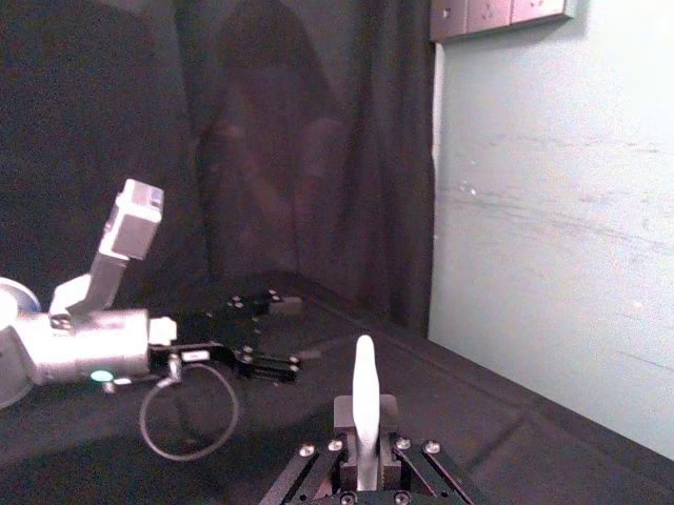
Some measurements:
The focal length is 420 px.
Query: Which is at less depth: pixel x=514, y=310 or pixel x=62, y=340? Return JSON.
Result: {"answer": "pixel x=62, y=340"}
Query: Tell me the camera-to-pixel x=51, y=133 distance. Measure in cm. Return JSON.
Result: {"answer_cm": 64.3}
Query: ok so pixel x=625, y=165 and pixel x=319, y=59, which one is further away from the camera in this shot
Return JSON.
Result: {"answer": "pixel x=319, y=59"}
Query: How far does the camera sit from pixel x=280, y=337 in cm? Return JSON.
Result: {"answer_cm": 62.9}
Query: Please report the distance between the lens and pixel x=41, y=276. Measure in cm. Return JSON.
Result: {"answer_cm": 70.0}
